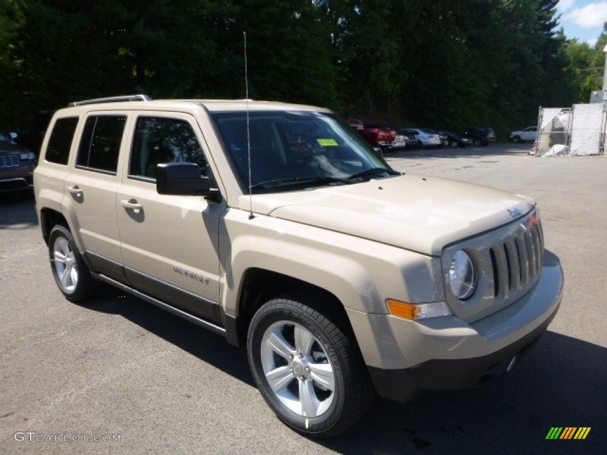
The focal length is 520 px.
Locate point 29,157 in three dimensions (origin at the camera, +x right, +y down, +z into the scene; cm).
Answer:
(-606, -154, 1141)

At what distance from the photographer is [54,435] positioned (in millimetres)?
3023

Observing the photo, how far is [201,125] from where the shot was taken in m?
3.46

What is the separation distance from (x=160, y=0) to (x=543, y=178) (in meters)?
15.1

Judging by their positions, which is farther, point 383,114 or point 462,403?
point 383,114

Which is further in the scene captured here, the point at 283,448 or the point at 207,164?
the point at 207,164

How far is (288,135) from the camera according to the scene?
382 centimetres

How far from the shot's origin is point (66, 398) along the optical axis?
11.2 feet

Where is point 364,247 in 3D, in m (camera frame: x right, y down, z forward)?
(0.30, 0.10, 2.57)

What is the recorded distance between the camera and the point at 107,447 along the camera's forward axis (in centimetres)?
291

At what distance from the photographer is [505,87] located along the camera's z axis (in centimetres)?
5056

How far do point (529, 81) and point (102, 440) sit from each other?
58425 mm

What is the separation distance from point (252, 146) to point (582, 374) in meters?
2.80

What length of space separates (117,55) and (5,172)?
37.2 feet

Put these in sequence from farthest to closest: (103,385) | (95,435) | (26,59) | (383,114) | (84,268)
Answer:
(383,114) > (26,59) > (84,268) > (103,385) > (95,435)

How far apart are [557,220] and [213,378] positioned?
7.51 m

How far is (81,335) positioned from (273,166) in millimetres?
2318

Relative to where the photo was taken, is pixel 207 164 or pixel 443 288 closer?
pixel 443 288

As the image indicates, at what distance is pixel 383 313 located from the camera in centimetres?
249

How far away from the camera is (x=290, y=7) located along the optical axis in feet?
78.3

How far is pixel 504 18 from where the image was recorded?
47.8 metres

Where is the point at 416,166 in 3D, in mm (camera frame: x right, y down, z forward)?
(4442, -2390, 20312)

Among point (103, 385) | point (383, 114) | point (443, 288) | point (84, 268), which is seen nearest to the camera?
point (443, 288)
